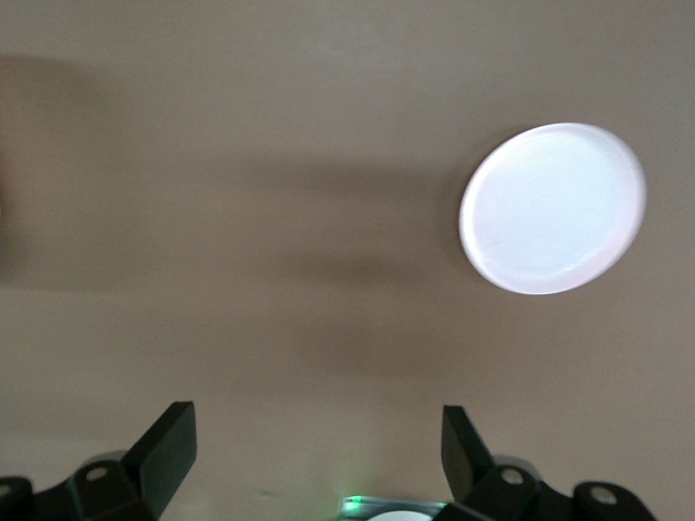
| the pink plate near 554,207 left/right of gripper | right |
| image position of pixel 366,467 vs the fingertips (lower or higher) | lower |
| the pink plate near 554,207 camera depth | 45.6 cm |
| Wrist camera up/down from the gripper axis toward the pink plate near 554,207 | up |
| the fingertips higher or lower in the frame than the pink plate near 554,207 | lower |
